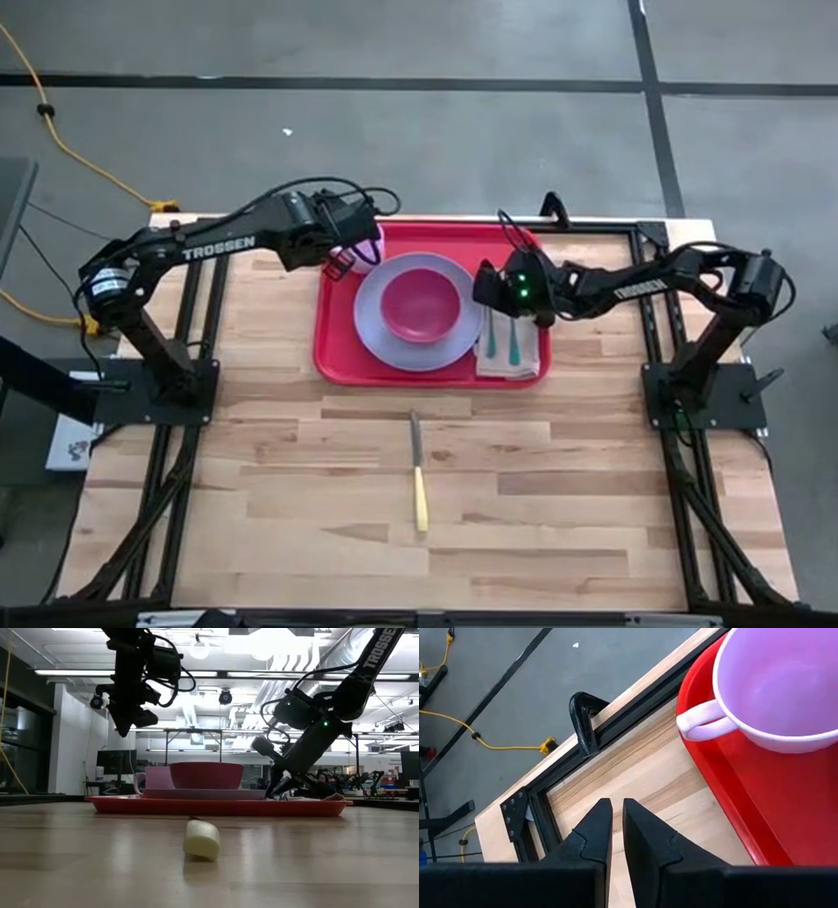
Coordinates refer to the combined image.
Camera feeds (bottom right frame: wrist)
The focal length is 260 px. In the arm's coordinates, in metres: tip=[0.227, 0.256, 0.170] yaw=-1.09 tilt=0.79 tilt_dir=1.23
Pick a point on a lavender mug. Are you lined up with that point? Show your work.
Lavender mug: pixel (788, 684)
Spot straight below the gripper: (710, 816)
Gap right in the image ≈ 0.072 m
Gap up in the image ≈ 0.102 m
Image right, in the arm's axes = (cos(yaw), sin(yaw)) = (cos(-1.09), sin(-1.09)) = (0.462, -0.887)
Image up, in the arm's axes = (-sin(yaw), cos(yaw)) = (0.887, 0.462)
Move = gap right · image right + gap up · image up = 0.072 · (0.462, -0.887) + 0.102 · (0.887, 0.462) = (0.124, -0.017) m
Target = tip + move = (0.227, 0.256) + (0.124, -0.017) = (0.351, 0.239) m
Distance to move = √(0.124² + (-0.017)²) = 0.125 m
Lined up (within 0.02 m)? 0.125 ≥ 0.02, so no
